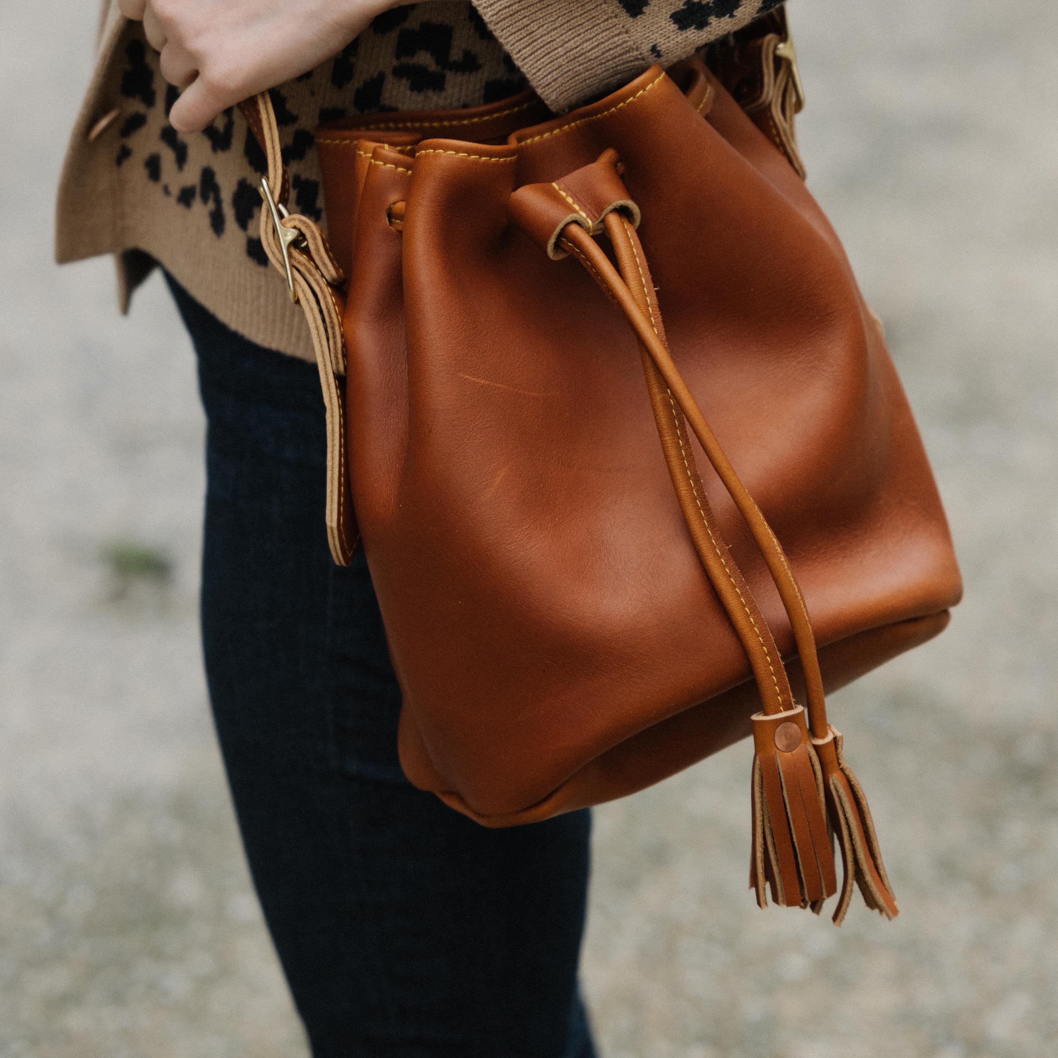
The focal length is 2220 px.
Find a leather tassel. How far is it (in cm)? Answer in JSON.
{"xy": [788, 816], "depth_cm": 82.1}
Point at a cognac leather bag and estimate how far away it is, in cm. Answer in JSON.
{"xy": [616, 441], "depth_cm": 83.8}
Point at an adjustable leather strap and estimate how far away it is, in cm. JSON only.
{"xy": [281, 227], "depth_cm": 84.0}
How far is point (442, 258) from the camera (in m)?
0.826
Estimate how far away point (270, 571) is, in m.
0.944
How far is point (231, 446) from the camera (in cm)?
94.4
